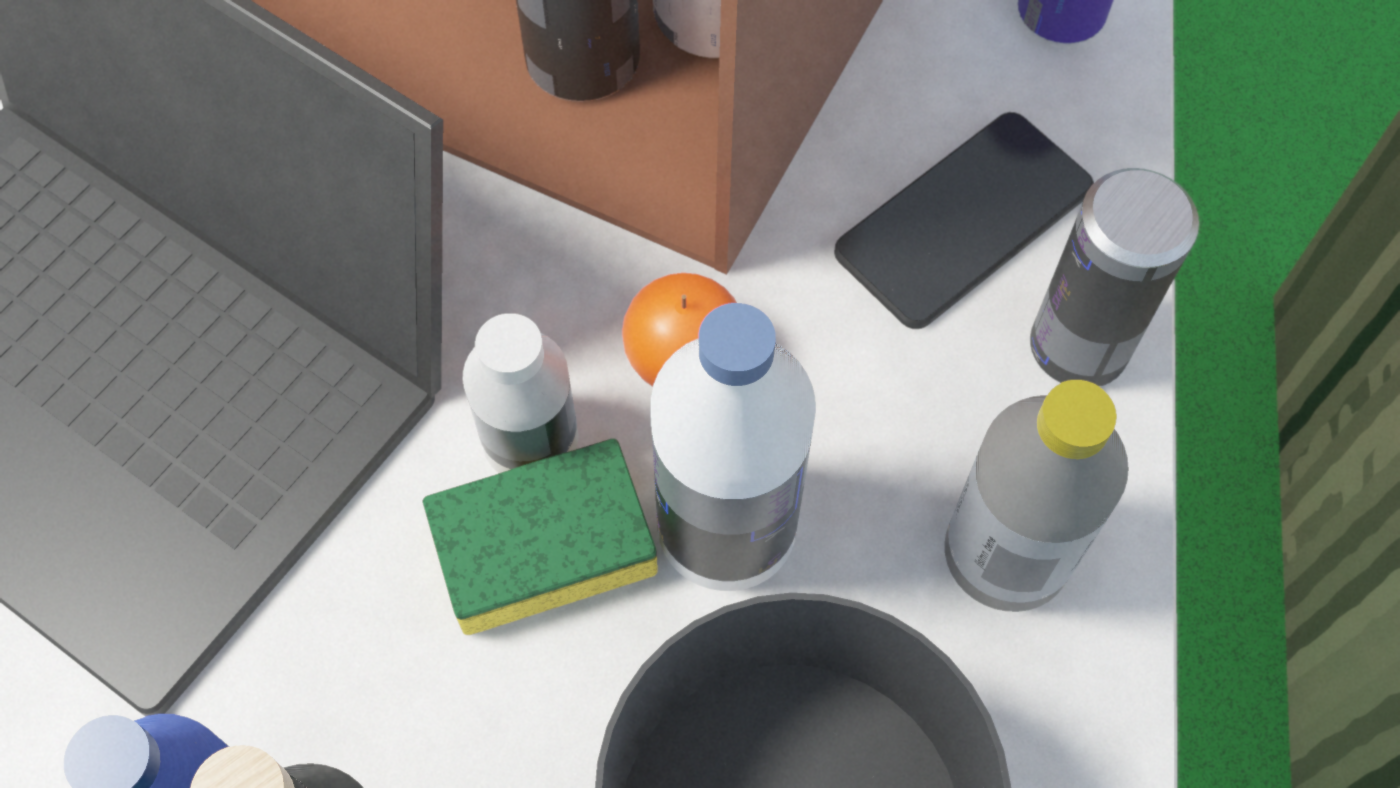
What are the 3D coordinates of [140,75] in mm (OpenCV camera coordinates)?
(-274, -156, 776)

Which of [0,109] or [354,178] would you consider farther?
[0,109]

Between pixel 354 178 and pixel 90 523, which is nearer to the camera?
pixel 354 178

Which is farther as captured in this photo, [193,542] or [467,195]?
[467,195]

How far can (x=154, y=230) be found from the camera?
0.855 metres

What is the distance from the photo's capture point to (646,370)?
794 millimetres

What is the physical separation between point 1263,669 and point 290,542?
1096 millimetres

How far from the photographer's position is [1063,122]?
35.56 inches

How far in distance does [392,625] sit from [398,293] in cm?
16.2

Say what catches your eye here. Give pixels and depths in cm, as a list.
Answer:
- laptop (196, 317): 83.2 cm
- phone (962, 219): 86.5 cm

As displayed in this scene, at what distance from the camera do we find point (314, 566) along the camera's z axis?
0.786m

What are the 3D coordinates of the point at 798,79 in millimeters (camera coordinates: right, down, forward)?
(51, -163, 821)

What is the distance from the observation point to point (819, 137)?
2.947 feet

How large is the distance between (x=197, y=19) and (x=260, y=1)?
22.7 cm

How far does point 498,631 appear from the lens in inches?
30.38

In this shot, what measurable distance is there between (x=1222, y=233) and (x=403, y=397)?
121.8 centimetres

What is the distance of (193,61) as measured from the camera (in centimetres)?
73.8

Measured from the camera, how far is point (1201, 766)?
151.0 centimetres
